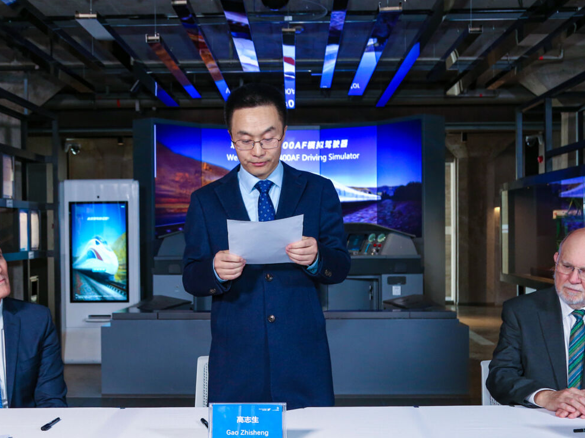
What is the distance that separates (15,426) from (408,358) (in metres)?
4.23

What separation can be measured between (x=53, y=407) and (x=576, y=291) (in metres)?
1.84

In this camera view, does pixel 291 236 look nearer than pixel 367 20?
Yes

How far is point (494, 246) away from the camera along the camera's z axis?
1419 cm

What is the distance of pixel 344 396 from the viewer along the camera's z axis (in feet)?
18.1

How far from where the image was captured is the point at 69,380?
645 cm

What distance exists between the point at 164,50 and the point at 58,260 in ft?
10.6

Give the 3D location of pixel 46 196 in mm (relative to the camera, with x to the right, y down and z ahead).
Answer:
(-4787, -437, 12071)

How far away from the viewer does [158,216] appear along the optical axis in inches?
348

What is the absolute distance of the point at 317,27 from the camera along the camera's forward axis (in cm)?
797

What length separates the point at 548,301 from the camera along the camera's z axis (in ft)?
7.70

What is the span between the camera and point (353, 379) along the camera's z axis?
5.51 meters

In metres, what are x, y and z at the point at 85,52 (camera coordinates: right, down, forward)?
(-2.55, -2.05, 7.74)

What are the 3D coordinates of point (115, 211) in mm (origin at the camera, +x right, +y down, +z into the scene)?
(-2161, -93, 7580)

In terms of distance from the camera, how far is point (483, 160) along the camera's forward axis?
1439 centimetres

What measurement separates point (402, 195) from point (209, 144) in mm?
2874

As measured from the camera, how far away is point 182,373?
18.0ft

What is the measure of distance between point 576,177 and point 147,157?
17.5 ft

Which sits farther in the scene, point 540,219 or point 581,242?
point 540,219

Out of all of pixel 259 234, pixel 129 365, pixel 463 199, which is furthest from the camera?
pixel 463 199

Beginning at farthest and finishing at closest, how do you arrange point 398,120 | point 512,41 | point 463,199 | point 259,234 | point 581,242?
point 463,199 → point 398,120 → point 512,41 → point 581,242 → point 259,234

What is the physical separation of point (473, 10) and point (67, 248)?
5338 millimetres

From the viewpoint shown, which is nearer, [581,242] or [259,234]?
[259,234]
